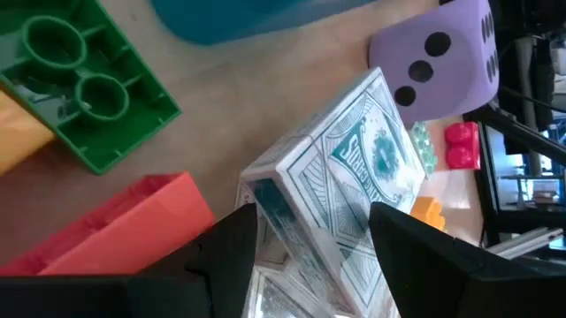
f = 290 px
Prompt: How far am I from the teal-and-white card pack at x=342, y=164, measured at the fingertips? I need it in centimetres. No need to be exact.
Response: ~2 cm

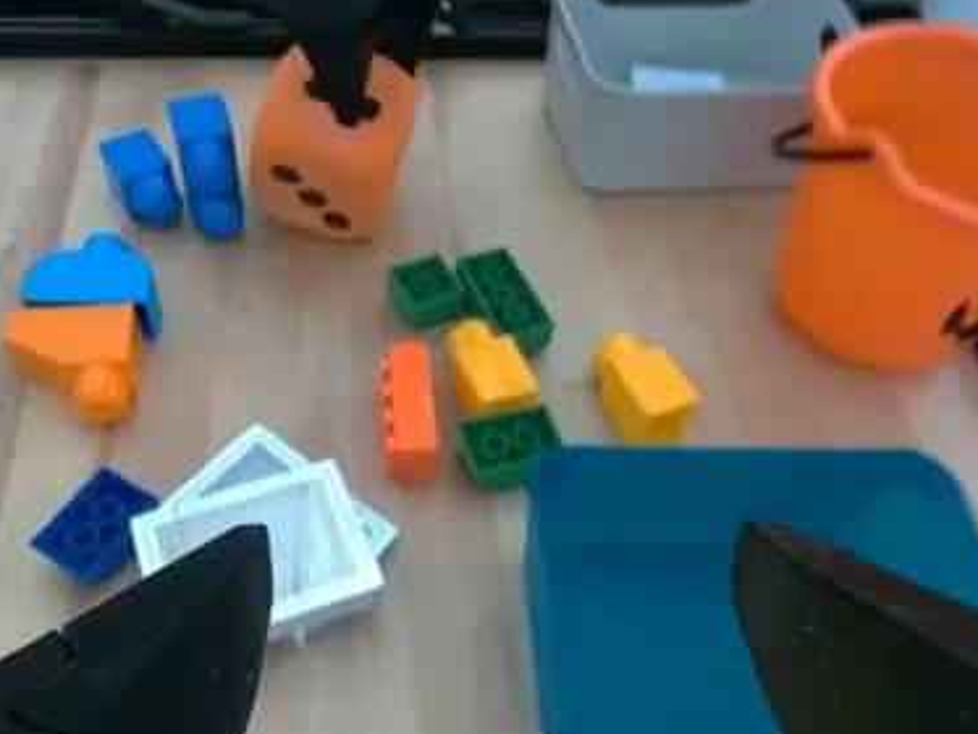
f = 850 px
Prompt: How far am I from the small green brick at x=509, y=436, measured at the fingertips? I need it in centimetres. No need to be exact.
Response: ~31 cm

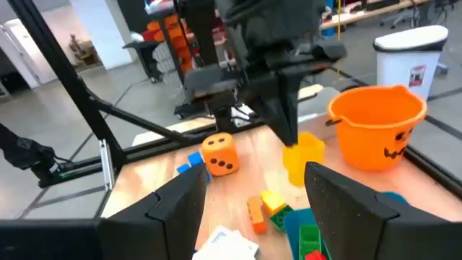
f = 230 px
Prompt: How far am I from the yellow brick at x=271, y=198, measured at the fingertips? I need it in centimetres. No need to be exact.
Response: ~37 cm

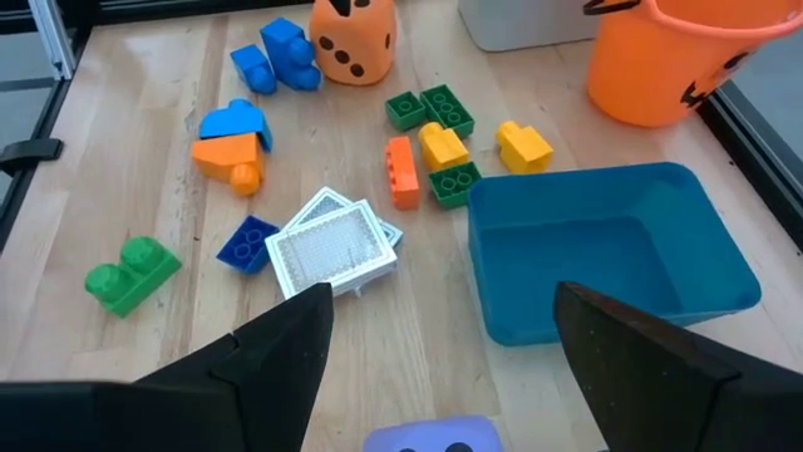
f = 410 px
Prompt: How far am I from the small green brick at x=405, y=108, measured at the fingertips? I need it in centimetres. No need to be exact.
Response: ~36 cm

